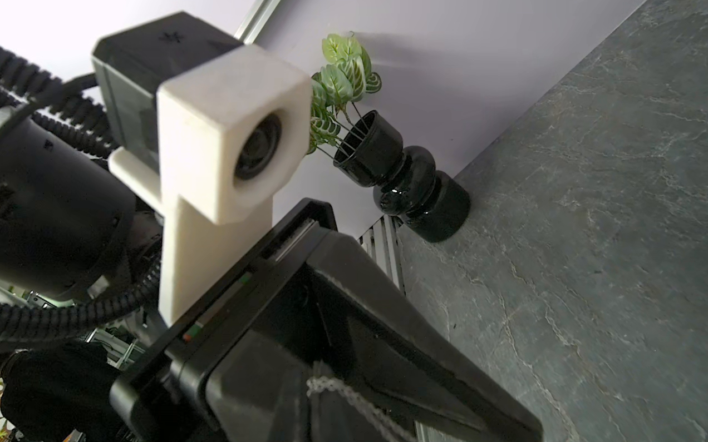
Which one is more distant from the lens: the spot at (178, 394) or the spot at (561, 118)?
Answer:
Looks like the spot at (561, 118).
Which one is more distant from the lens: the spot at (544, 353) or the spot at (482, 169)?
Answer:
Looks like the spot at (482, 169).
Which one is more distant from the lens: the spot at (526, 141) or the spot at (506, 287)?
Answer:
Looks like the spot at (526, 141).
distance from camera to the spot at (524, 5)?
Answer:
53.3 cm or so.
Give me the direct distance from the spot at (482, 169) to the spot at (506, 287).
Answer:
About 19.5 cm, straight-line.
